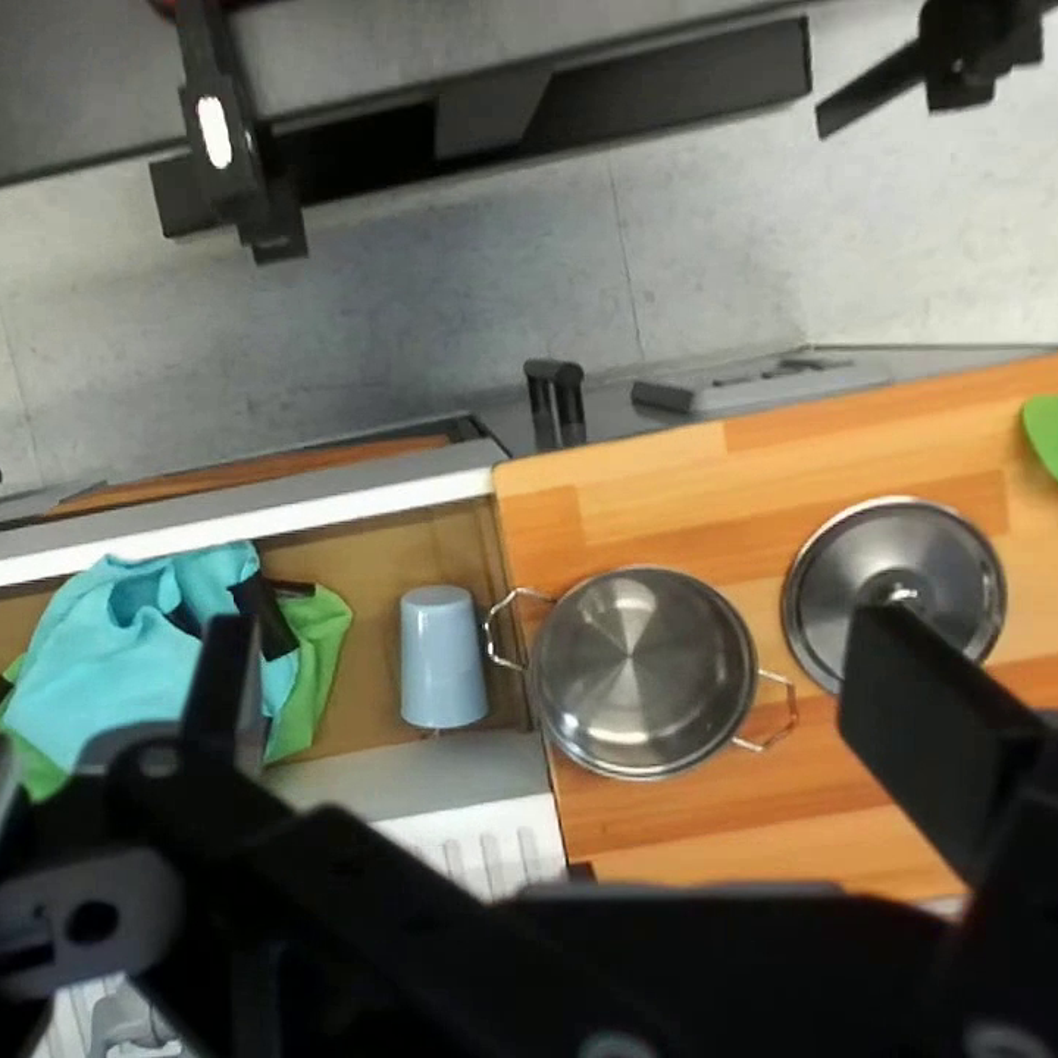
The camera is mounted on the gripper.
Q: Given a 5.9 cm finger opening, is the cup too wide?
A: No.
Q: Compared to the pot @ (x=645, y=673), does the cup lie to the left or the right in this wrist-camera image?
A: Left.
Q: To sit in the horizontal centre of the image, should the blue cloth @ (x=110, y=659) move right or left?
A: Right.
